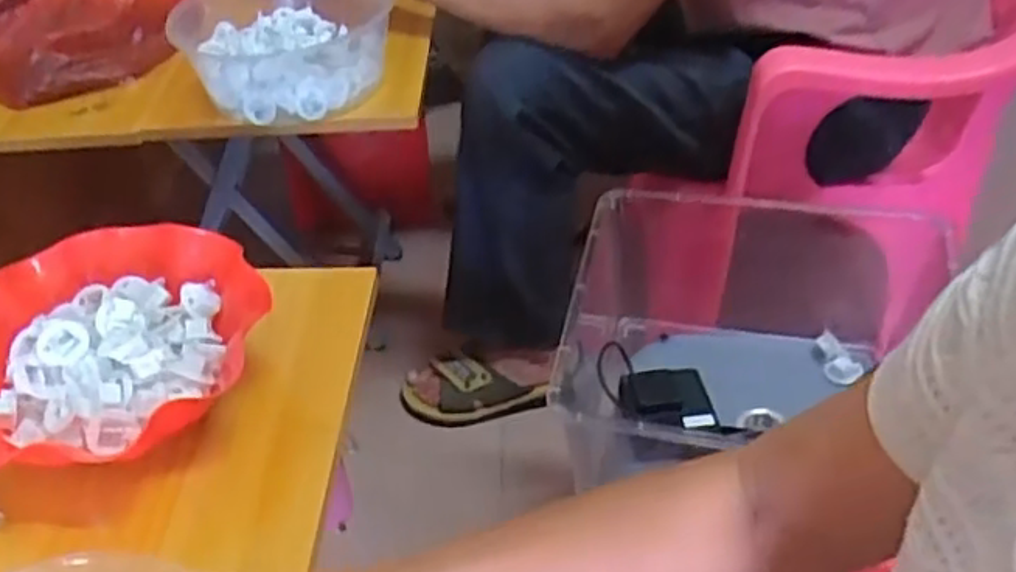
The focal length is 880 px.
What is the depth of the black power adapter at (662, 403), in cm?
77.6
